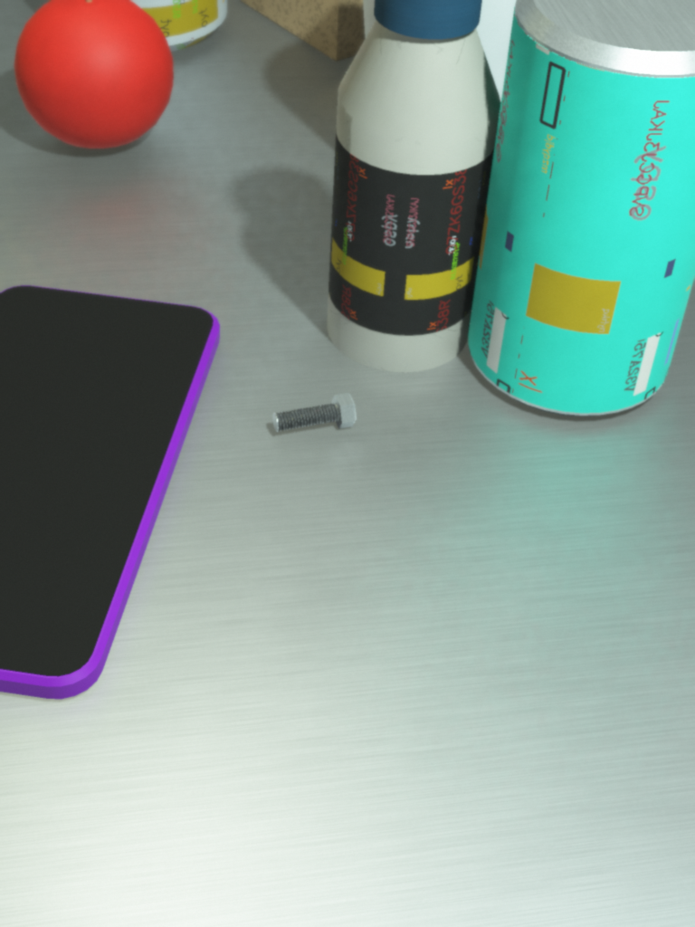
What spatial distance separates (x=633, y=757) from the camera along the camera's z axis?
12.59 inches

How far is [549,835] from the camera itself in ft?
0.994

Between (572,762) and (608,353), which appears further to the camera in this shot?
(608,353)

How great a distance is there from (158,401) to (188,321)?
1.60 inches

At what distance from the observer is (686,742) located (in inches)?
12.74

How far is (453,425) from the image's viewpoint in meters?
0.407

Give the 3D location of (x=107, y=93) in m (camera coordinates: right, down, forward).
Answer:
(-0.089, -0.137, 0.482)

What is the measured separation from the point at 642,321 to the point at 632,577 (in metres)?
0.077

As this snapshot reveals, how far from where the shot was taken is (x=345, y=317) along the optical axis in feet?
1.379

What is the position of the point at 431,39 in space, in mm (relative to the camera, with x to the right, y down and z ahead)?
(23, -116, 358)

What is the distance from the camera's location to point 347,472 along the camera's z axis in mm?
389

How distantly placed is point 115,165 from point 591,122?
0.230 m

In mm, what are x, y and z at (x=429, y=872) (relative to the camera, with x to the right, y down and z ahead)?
(18, 92, 294)

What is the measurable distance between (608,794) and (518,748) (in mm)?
24

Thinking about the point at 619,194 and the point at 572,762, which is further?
the point at 619,194

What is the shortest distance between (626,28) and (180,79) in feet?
0.896

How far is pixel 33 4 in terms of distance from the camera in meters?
0.610

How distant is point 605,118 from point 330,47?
0.887 feet

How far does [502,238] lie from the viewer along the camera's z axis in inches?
15.13

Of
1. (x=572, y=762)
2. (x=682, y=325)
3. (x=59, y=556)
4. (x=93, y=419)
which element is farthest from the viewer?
(x=682, y=325)

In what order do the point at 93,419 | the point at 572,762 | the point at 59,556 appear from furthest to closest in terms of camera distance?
the point at 93,419 → the point at 59,556 → the point at 572,762

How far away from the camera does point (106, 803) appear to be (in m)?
0.303
